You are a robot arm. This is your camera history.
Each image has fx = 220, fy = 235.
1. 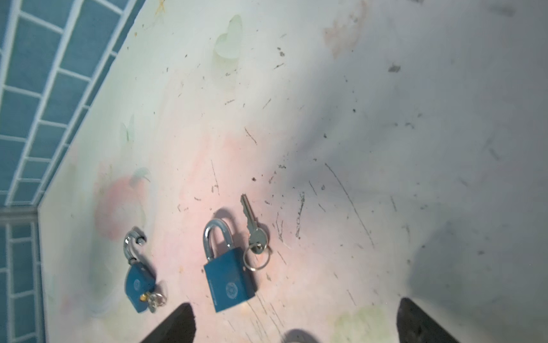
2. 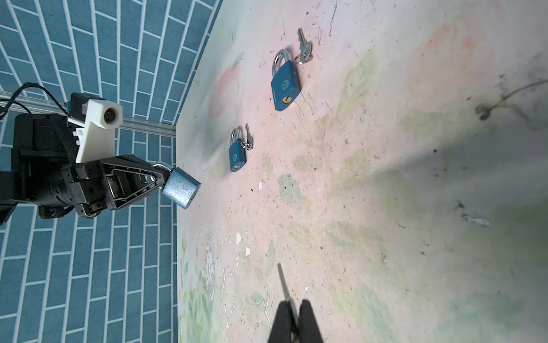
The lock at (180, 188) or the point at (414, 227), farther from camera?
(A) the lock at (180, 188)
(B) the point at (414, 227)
(A)
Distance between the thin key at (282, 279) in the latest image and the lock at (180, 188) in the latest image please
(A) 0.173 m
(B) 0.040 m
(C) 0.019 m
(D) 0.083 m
(A)
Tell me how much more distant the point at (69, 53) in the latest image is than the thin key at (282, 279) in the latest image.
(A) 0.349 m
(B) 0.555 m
(A)
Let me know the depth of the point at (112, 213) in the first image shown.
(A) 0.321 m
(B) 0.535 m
(A)
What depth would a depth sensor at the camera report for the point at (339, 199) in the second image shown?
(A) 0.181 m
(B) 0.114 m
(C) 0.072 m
(A)
